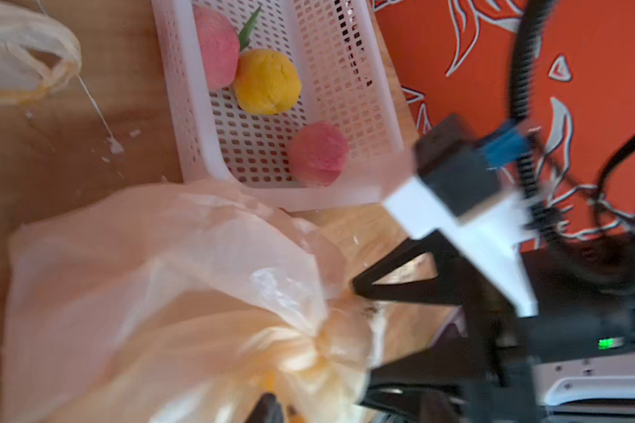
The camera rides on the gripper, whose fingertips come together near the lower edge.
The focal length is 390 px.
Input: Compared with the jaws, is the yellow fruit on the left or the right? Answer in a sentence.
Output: For alignment with the yellow fruit, the direction of travel is left.
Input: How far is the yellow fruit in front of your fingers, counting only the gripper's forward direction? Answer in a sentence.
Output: The forward distance from the fingertips along the gripper's axis to the yellow fruit is 32.6 centimetres.
